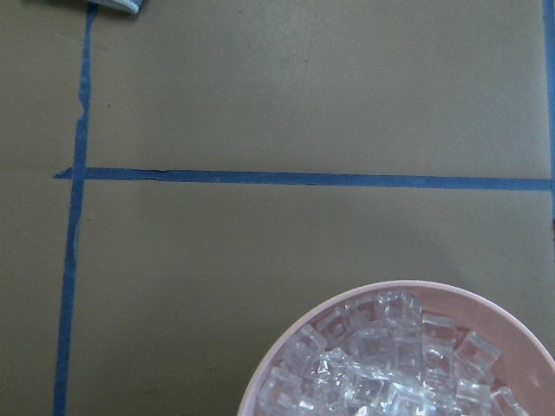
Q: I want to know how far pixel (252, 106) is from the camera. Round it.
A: 13 inches
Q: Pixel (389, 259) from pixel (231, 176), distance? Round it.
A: 6 inches
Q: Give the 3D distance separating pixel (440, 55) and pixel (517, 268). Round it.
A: 8 inches
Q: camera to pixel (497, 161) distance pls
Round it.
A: 14 inches
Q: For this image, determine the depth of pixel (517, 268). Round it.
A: 13 inches
